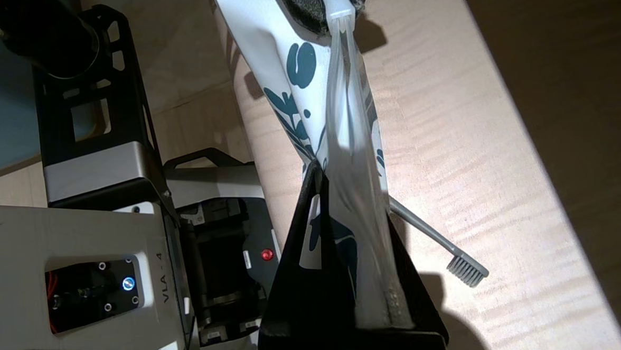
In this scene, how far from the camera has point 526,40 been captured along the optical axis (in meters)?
0.271

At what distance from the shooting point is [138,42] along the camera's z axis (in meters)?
1.276

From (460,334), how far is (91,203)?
465 mm

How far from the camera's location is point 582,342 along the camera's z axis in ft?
0.738

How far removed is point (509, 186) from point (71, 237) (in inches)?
14.18

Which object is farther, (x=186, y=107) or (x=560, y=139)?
(x=186, y=107)

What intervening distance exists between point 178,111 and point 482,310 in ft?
3.768

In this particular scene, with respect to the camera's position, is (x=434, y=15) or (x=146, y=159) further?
(x=146, y=159)

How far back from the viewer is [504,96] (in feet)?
0.874

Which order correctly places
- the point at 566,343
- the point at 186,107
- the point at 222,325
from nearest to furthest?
1. the point at 566,343
2. the point at 222,325
3. the point at 186,107

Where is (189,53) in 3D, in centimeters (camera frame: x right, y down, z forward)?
(-43.2, -43.4, 121.8)

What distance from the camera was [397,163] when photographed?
0.269 metres

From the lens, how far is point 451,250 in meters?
0.247

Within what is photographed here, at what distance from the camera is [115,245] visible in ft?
1.156

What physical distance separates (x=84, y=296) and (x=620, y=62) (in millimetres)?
585

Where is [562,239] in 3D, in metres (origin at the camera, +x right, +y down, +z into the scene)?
(0.178, 0.045, 0.241)

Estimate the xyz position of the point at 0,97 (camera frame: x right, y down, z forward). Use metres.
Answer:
(-0.801, -0.201, 0.872)

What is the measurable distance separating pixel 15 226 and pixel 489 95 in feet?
1.208

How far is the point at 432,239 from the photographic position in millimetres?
253

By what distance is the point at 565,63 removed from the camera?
0.263m

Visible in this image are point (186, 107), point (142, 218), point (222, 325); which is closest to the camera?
point (142, 218)

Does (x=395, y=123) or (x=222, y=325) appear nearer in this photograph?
(x=395, y=123)

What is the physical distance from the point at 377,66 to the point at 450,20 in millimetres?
70
